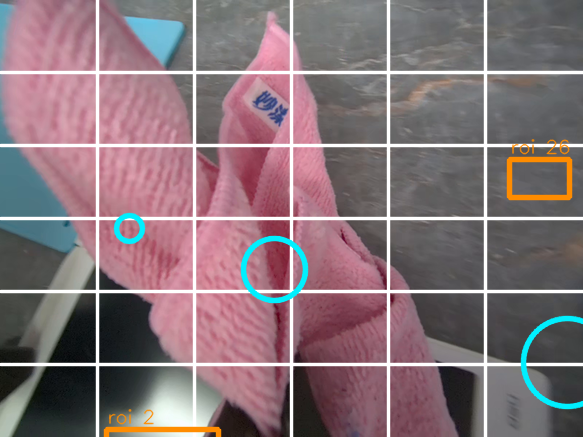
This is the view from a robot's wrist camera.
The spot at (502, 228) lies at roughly 14.3 centimeters from the camera.
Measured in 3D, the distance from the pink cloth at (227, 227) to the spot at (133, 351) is 12.0 centimeters.
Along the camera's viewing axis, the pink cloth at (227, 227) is 5.8 centimeters out.
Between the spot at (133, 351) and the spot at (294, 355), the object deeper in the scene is the spot at (133, 351).
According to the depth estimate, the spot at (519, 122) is 16.2 centimeters from the camera.
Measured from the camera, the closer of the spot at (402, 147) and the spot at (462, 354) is the spot at (462, 354).
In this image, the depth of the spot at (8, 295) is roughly 14.1 centimeters.
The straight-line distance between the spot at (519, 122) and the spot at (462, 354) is 13.4 centimeters.
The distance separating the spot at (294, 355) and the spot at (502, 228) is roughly 13.6 centimeters.
